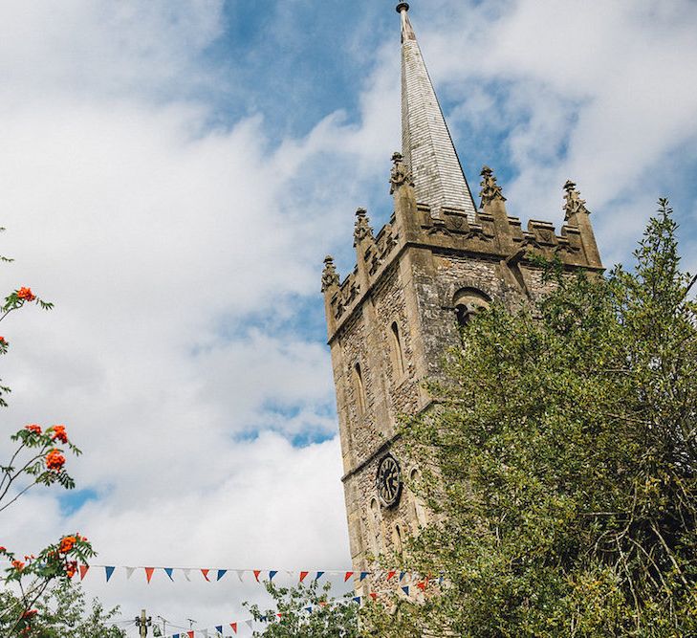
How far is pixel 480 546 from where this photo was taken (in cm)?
1220

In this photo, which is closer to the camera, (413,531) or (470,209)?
(413,531)

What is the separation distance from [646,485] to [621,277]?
3.61 meters

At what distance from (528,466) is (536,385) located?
1.81m

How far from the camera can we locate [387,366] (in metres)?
23.0

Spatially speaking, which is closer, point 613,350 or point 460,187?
point 613,350

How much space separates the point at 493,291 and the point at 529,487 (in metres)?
11.7

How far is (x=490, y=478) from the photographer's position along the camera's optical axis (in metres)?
13.0

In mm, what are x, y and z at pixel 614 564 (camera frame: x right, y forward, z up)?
(3763, 11773, -3479)

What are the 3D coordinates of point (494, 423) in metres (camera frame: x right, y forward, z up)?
(2.48, 14.09, -1.77)

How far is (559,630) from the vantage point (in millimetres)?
10445

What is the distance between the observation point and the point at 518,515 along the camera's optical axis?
12.0m

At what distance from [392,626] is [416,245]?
11424mm

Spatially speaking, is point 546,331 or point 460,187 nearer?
point 546,331

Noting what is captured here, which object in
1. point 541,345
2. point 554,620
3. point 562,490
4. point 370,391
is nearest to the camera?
point 554,620

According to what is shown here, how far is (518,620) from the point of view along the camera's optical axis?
1137 centimetres

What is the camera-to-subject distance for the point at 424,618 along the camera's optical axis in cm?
1303

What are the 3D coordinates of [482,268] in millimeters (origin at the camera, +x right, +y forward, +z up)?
(3743, 23250, 1417)

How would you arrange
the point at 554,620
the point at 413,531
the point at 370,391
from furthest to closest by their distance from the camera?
the point at 370,391
the point at 413,531
the point at 554,620

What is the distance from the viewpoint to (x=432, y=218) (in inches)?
924

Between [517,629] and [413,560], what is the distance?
2.72 meters

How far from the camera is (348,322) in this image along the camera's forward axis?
25938 millimetres

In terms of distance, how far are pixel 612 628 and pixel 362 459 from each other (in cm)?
1387
